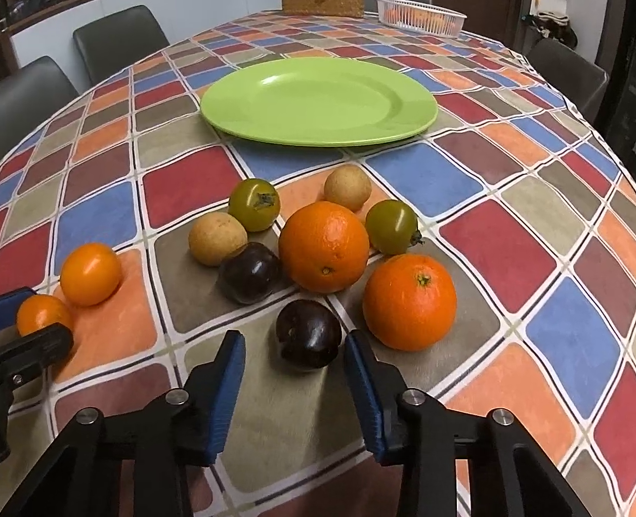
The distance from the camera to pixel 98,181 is 0.20 m.
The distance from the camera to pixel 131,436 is 0.06 m.
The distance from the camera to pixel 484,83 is 0.37 m.
